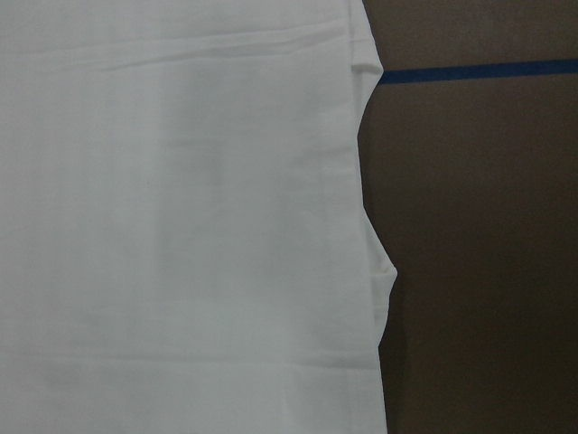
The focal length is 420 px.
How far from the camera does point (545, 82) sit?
0.278 m

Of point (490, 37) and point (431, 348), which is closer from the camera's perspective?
point (431, 348)

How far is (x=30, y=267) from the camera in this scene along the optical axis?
0.333 metres

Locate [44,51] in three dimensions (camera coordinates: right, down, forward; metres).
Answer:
(-0.217, -0.145, 0.367)

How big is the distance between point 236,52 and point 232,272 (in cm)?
17.1

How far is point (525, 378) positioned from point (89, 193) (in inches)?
13.15

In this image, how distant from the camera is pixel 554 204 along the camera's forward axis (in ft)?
0.870

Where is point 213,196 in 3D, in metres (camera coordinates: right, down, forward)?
(-0.057, -0.014, 0.309)

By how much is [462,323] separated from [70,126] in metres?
0.334

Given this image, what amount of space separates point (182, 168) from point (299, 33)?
13.6 centimetres

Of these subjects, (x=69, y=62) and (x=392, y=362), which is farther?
(x=69, y=62)

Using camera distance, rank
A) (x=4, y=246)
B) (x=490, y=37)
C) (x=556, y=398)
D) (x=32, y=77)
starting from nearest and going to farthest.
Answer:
(x=556, y=398) < (x=490, y=37) < (x=4, y=246) < (x=32, y=77)

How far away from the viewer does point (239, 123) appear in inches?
12.39

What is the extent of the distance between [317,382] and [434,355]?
77 millimetres

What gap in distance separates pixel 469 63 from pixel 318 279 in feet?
0.599

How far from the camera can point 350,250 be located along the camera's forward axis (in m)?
0.283

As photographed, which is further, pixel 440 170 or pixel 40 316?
pixel 40 316

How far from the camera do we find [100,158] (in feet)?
1.100

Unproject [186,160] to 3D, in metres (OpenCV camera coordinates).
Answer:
(-0.079, -0.042, 0.319)

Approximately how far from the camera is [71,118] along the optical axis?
34.7 centimetres

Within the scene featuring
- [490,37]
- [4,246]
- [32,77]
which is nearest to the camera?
[490,37]

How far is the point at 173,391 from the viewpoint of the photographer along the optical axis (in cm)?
29.3

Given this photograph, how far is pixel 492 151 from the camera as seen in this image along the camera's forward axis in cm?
27.8
